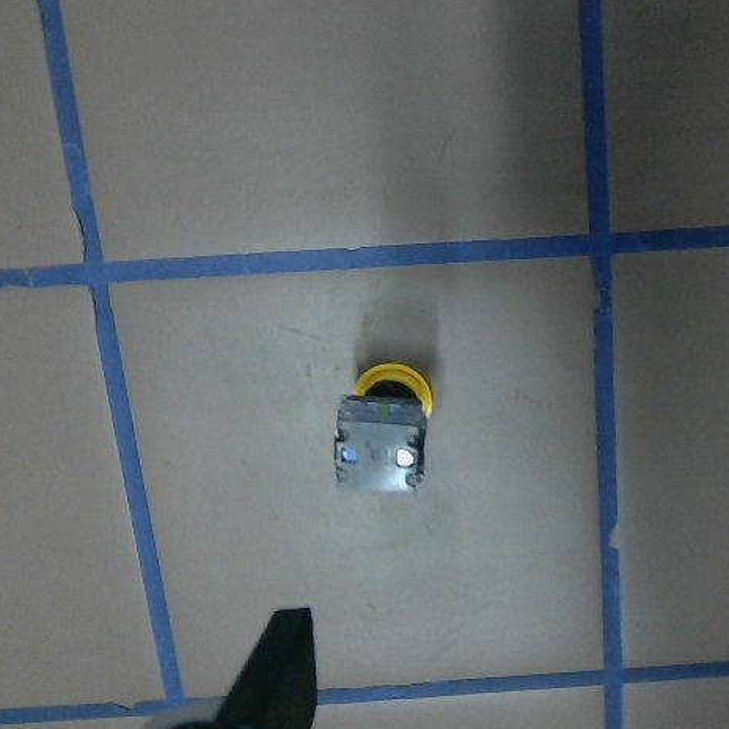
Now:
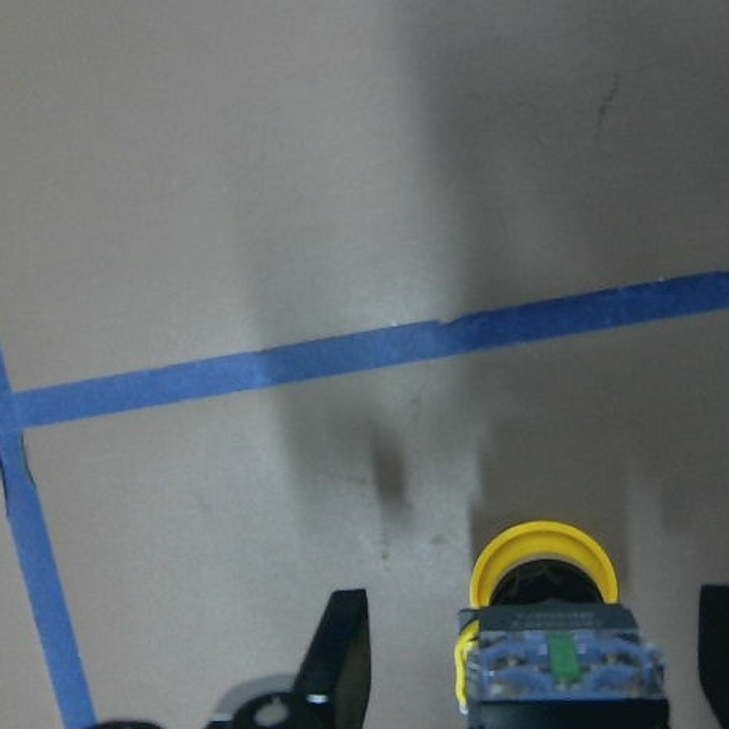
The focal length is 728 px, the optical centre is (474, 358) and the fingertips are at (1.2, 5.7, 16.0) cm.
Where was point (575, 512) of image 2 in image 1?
[412, 359]
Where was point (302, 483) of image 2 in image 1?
[265, 330]
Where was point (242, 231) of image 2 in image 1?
[242, 186]
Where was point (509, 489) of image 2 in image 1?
[378, 344]
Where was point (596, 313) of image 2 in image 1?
[433, 254]
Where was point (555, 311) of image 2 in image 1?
[410, 251]
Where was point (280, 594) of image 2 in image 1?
[248, 390]
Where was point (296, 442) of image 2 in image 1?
[263, 307]
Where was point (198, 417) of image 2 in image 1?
[210, 287]
